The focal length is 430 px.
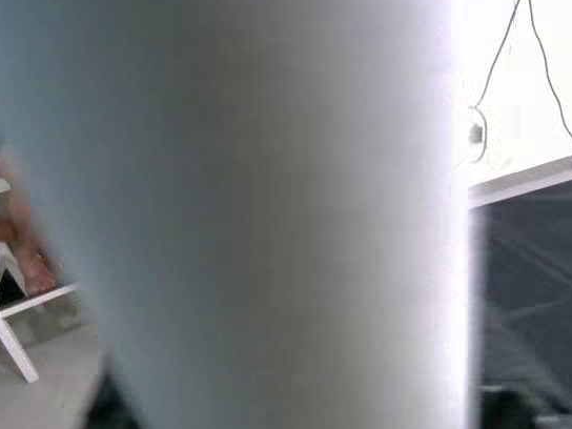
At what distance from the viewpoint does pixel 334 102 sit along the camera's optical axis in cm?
4.1

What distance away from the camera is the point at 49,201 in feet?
0.17

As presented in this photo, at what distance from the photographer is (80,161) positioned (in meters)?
0.04

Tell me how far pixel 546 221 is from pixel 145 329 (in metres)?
0.47

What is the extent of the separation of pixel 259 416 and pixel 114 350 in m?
0.02

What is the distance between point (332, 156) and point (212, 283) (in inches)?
0.78

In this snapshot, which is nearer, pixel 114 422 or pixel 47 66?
pixel 47 66

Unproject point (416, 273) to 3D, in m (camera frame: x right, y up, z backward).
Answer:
(0.015, -0.007, -0.050)

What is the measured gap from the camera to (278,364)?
0.05 m

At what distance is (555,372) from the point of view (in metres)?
0.29

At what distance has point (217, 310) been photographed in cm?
5.0

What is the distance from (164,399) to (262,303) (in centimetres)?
2.5

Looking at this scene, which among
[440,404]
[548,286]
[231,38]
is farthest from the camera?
[548,286]

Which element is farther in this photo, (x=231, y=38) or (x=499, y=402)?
(x=499, y=402)

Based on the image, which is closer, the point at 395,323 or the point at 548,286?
the point at 395,323

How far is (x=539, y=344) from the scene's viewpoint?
0.31 metres

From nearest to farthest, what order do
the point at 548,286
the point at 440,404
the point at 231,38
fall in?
1. the point at 231,38
2. the point at 440,404
3. the point at 548,286

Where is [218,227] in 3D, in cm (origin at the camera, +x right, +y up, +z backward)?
(-0.7, -0.1, -4.5)

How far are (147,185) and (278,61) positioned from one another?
0.02m

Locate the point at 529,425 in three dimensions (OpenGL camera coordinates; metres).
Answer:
(0.036, -0.031, -0.064)

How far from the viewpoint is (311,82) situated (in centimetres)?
4.0

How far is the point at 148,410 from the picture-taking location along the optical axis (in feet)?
0.21

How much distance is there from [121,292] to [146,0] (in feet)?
0.11
